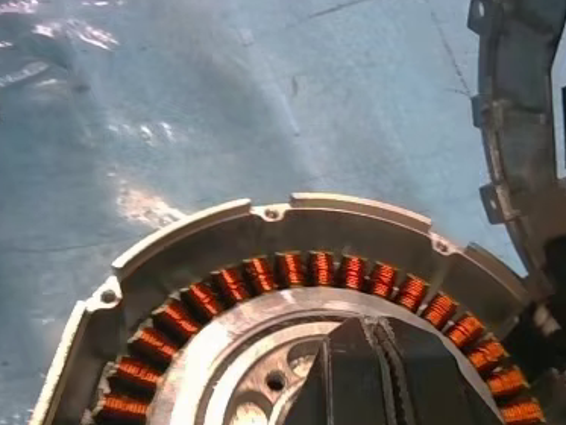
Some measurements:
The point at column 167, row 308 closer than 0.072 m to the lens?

No.

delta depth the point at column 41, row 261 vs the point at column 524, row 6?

0.044 m.

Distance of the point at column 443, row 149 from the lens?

0.180 m.

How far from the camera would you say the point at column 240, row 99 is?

0.180 m.

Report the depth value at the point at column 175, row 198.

0.156 m.

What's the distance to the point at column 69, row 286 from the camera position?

0.137 m.

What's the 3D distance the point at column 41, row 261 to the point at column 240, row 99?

0.074 m.

